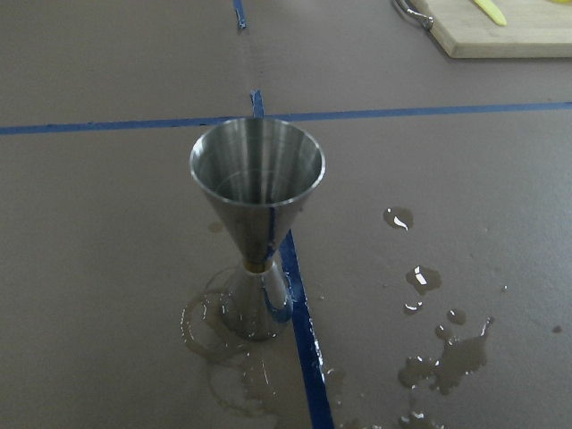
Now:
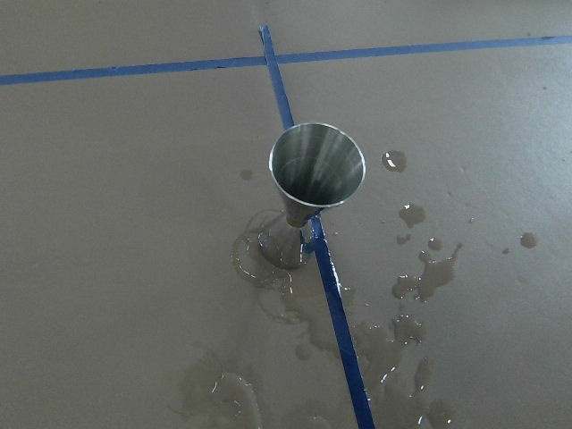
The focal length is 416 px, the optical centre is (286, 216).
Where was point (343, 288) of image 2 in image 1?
[328, 370]
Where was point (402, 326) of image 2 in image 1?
[415, 427]
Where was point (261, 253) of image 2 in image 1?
[220, 318]
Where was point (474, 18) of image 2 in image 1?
[484, 86]
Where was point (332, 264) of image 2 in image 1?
[315, 337]
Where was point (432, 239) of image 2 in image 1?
[452, 311]
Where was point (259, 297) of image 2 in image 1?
[210, 377]
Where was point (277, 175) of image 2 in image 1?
[215, 181]
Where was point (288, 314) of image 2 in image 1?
[247, 403]
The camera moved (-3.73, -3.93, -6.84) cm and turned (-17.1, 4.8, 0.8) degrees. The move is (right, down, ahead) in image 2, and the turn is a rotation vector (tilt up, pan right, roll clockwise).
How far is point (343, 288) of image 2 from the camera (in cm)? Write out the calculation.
In image 1: (328, 370)
Lens distortion: small
Without the rotation = (328, 370) rotated by (17.1, -4.8, -0.8) degrees = (292, 239)
Parallax in x = 292 - 343 = -51 px
Pixels from centre = 292 - 286 = 6 px
Depth = (focal length * move right - pixels from centre * move ahead) / parallax = (416 * (-3.73) - 6 * (-6.84)) / (-51) = (-1551.68 - (-41.04)) / (-51) = -1510.64 / (-51) = 29.6 cm
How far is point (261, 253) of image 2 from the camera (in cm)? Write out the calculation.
In image 1: (220, 318)
Lens distortion: small
Without the rotation = (220, 318) rotated by (17.1, -4.8, -0.8) degrees = (186, 194)
Parallax in x = 186 - 261 = -75 px
Pixels from centre = 186 - 286 = -100 px
Depth = (focal length * move right - pixels from centre * move ahead) / parallax = (416 * (-3.73) - (-100) * (-6.84)) / (-75) = (-1551.68 - 684) / (-75) = -2235.68 / (-75) = 29.8 cm
